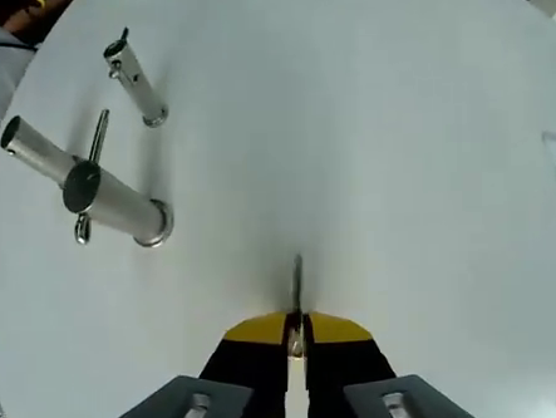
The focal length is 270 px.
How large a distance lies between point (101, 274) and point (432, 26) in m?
0.337

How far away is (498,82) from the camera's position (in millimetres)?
168

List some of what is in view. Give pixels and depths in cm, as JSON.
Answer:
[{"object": "loose cotter pin", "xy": [296, 280], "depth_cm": 12.7}]

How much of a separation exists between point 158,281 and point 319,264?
0.275 ft

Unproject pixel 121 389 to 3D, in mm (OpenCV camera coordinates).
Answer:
(-92, 107, 109)

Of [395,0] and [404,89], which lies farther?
[395,0]

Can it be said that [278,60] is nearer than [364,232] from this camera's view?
No

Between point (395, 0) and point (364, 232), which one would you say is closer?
point (364, 232)

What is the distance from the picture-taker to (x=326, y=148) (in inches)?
5.73

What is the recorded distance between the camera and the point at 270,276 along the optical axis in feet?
0.420

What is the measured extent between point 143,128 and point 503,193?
251 millimetres

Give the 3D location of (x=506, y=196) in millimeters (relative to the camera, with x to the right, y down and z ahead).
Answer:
(163, -7, 139)

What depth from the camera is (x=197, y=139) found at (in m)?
0.147

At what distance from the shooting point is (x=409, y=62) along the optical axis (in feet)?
0.545

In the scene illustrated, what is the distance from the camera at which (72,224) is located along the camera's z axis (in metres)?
0.134

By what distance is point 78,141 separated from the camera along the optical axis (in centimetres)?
14.8

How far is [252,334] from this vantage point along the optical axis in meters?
0.089

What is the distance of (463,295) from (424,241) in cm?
4.4
